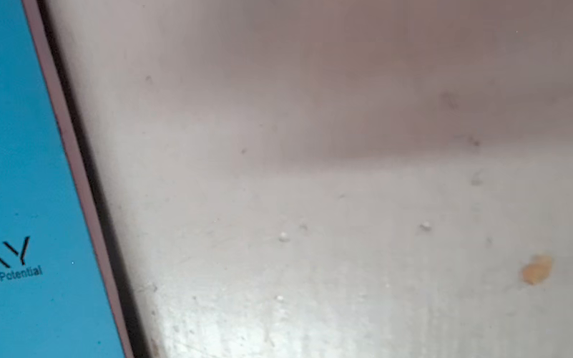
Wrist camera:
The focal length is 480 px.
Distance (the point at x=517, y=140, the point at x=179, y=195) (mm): 87
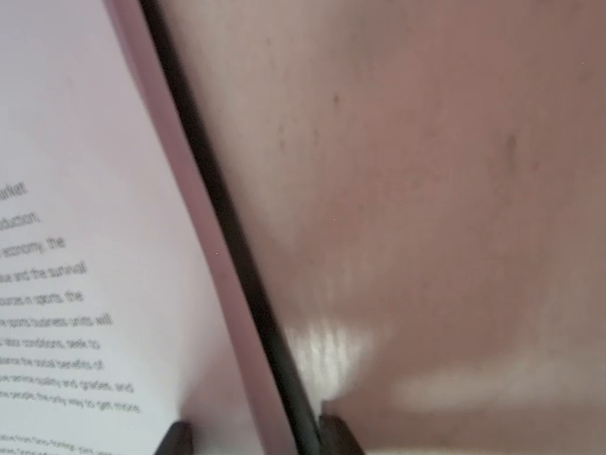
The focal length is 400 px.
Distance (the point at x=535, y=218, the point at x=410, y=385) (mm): 40
